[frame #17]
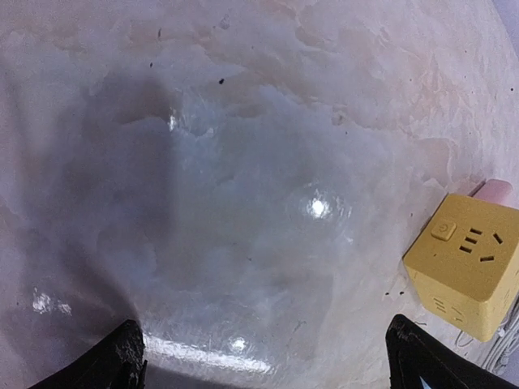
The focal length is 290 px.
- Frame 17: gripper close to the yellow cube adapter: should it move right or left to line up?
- Right.
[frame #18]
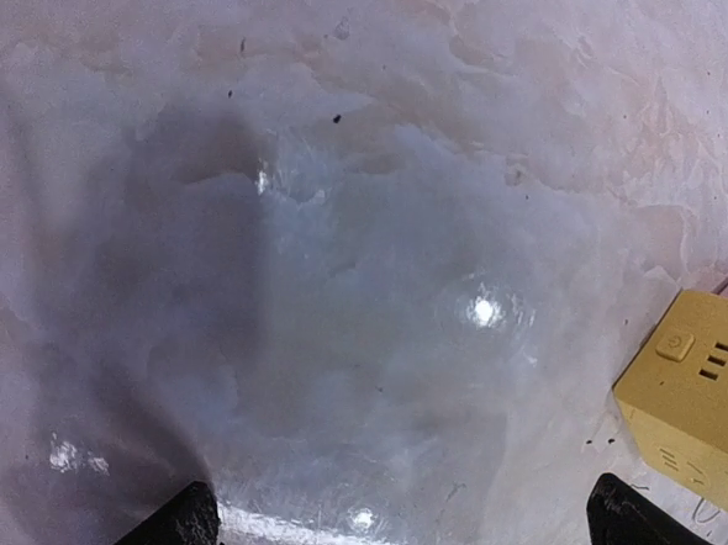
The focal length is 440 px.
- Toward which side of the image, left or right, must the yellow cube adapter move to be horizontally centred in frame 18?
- Left.
